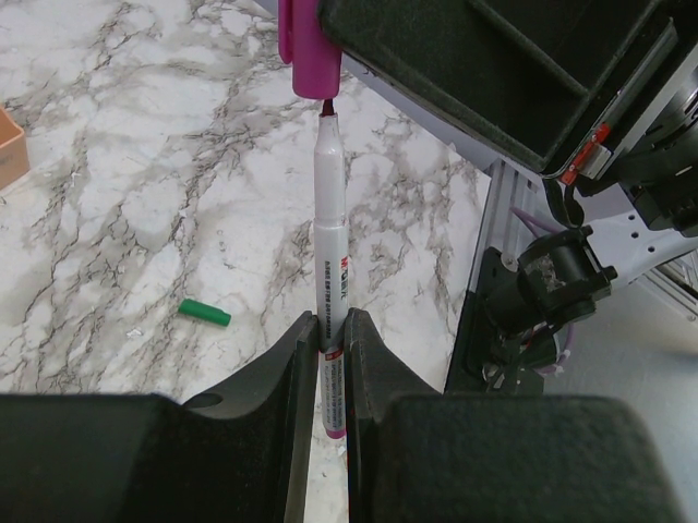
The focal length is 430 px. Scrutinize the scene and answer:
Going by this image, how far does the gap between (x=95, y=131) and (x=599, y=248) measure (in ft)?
1.584

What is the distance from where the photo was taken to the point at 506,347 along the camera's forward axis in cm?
49.9

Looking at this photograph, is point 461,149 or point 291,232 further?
point 461,149

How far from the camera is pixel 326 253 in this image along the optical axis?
12.2 cm

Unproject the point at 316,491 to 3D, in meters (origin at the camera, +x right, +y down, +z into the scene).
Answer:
(-0.028, 0.176, 0.332)

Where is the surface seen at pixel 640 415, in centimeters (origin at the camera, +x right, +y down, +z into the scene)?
(39.0, 20.1, 57.3)

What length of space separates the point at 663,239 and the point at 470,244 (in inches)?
9.12

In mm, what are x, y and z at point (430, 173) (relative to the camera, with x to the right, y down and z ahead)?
(110, -134, 611)

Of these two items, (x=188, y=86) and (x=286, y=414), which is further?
(x=188, y=86)

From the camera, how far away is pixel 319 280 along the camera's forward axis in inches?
5.06

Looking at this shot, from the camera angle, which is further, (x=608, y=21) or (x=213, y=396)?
(x=608, y=21)

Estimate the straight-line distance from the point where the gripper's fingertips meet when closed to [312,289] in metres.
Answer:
0.274

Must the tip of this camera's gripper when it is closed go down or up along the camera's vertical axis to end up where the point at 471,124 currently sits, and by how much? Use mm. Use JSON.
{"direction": "up", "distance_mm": 56}

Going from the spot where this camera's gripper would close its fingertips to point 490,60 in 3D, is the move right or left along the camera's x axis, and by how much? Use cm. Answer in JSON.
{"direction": "right", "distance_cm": 4.2}

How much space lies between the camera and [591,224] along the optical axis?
41.1cm

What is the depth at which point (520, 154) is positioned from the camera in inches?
4.80

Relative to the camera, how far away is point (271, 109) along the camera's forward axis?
0.517 metres

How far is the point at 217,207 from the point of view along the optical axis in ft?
1.356

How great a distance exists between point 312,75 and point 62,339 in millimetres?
299

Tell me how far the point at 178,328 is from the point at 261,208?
15.2 cm

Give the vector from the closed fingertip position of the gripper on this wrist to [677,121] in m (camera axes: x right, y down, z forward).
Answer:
(0.151, -0.083, 0.038)

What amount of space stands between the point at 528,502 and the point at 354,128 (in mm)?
586

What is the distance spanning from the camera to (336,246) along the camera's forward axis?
0.394 ft

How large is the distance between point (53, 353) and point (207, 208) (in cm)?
17.7

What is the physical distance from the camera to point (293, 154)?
0.498m

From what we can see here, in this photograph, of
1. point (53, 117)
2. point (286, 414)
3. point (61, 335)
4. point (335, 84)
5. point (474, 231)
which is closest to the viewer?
point (286, 414)

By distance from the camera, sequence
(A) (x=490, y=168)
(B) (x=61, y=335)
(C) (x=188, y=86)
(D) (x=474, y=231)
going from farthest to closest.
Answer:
(A) (x=490, y=168) > (D) (x=474, y=231) > (C) (x=188, y=86) > (B) (x=61, y=335)
